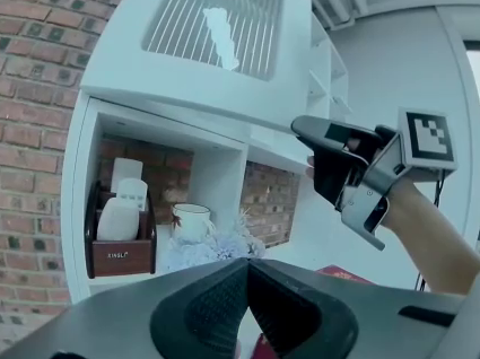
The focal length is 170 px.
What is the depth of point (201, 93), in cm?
18.6
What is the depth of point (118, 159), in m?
0.292
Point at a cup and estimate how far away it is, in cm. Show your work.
Position in the image: (191, 220)
Edge pixels: (174, 222), (212, 222)
Size in the image = 212 − 174 = 38 px
Actual size ≈ 7.4 cm
Distance from the camera = focal length × actual size ÷ size in the image = 170 × 7.4 ÷ 38 = 33.1 cm
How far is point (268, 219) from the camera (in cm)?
92.8
